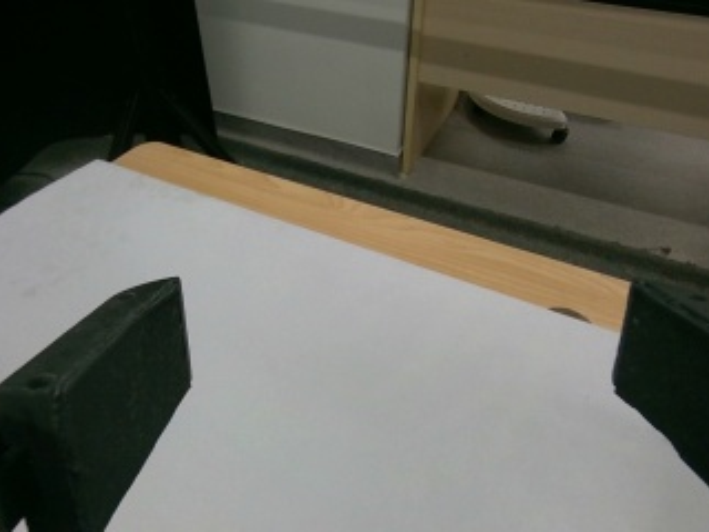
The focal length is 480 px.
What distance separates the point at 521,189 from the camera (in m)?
1.572

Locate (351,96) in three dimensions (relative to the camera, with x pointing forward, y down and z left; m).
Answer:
(1.531, -0.540, 0.009)

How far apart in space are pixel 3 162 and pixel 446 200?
4.371 ft

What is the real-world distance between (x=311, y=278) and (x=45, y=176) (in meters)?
1.521

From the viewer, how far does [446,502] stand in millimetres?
291

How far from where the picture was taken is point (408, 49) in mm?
1356

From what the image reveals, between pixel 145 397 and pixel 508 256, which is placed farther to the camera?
pixel 508 256

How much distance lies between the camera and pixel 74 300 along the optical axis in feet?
1.342

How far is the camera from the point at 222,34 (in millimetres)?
1584

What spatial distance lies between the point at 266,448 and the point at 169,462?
6.2cm

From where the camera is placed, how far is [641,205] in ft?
4.966

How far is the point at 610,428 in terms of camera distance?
0.324m

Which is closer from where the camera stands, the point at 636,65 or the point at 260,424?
the point at 260,424

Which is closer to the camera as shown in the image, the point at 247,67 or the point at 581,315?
the point at 581,315

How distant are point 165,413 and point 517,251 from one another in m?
0.444

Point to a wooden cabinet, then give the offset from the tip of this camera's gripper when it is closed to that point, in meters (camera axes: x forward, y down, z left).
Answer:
[610, 54], offset (1.055, -0.527, -0.619)

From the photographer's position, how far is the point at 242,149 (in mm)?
1754

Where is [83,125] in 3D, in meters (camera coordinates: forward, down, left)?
(1.596, -0.467, 0.898)
